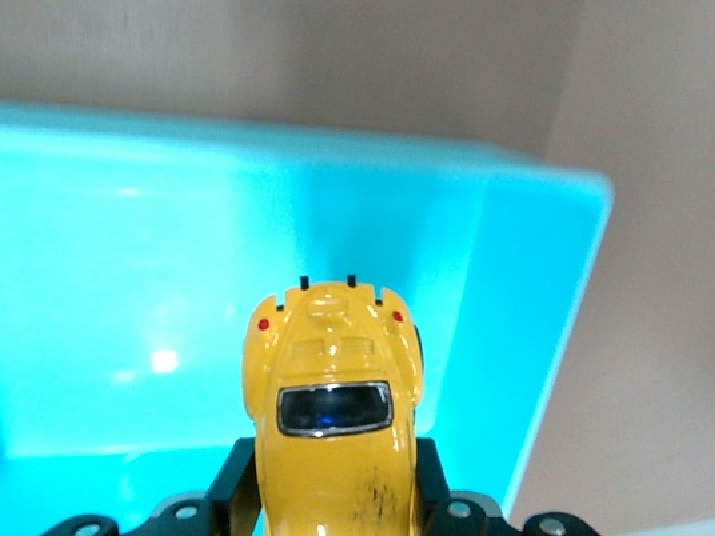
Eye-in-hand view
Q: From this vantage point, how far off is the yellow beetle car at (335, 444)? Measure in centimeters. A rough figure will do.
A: Somewhere near 13 cm.
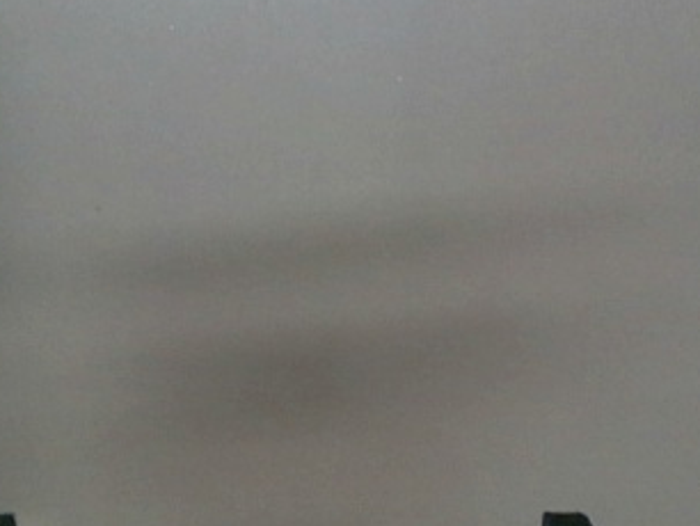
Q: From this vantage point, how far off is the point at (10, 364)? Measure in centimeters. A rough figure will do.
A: Somewhere near 59 cm.
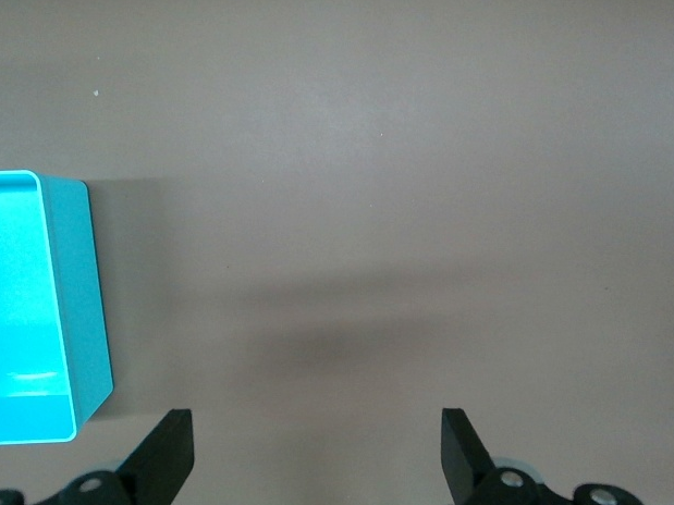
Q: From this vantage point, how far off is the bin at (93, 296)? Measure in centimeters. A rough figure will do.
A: Somewhere near 56 cm.
